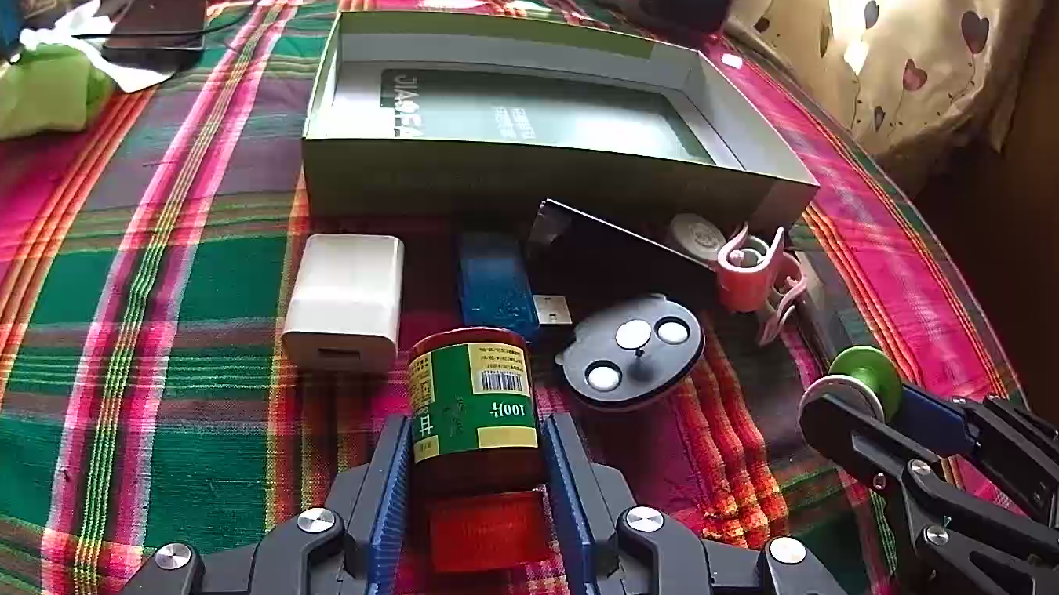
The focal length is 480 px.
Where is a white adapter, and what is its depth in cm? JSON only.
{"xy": [342, 320], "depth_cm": 12.9}
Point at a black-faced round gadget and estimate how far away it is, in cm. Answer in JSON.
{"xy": [634, 349], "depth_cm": 13.9}
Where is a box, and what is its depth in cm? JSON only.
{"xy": [434, 111], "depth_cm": 23.3}
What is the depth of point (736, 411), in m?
0.150
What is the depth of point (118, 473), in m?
0.108
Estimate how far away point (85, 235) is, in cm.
15.9
